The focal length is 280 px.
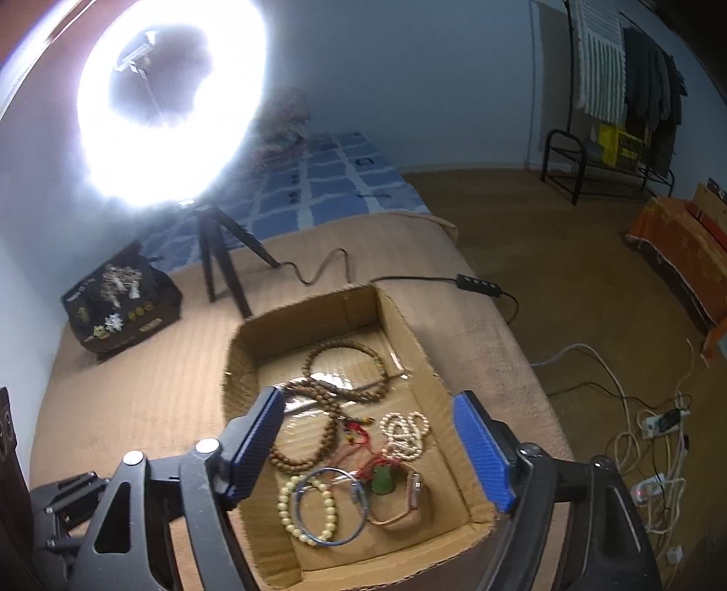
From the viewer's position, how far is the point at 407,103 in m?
1.222

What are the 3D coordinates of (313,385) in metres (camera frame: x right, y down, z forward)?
(-0.053, 0.070, 0.273)

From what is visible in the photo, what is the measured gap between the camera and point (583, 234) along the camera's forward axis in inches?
38.24

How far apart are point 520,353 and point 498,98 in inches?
69.11

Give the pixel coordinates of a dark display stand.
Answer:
(122, 304)

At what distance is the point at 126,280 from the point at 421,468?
49.0 centimetres

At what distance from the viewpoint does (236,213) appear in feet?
2.258

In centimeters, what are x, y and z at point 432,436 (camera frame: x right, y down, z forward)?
(6.1, 11.2, 23.6)

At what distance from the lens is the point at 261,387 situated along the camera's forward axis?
0.289 m

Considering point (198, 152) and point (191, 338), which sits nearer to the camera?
point (198, 152)

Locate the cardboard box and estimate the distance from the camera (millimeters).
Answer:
(411, 336), 247 millimeters

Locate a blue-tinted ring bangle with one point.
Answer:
[329, 541]

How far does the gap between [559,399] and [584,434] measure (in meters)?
0.116

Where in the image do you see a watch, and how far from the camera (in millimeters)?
(415, 493), 180 millimeters

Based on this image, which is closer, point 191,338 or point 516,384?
point 516,384

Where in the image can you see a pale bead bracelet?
(291, 505)

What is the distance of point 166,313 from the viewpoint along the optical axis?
0.380 m

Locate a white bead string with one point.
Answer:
(404,433)

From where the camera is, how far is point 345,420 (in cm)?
25.4

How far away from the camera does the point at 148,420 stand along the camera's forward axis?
0.275 meters

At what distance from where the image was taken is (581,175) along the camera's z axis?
1029 mm

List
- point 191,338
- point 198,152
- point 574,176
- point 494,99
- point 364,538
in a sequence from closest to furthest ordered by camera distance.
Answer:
point 364,538, point 198,152, point 191,338, point 494,99, point 574,176

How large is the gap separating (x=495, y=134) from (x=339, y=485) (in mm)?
1950
